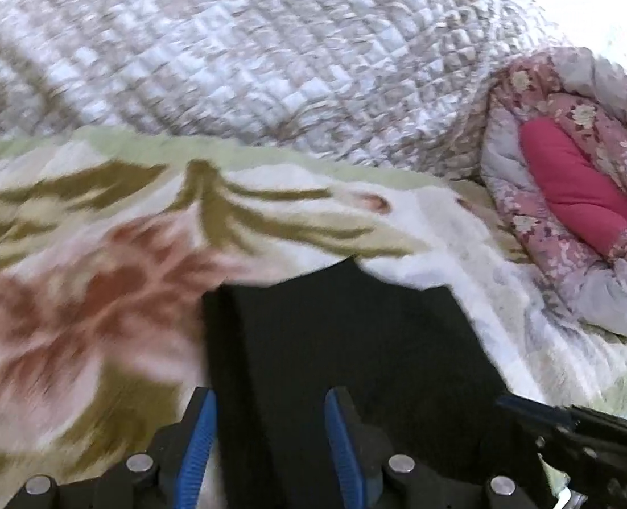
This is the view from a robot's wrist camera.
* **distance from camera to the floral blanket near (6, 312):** 16.5 cm
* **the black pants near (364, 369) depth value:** 20.2 cm
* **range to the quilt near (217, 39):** 38.3 cm
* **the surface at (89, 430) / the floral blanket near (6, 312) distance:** 11.1 cm
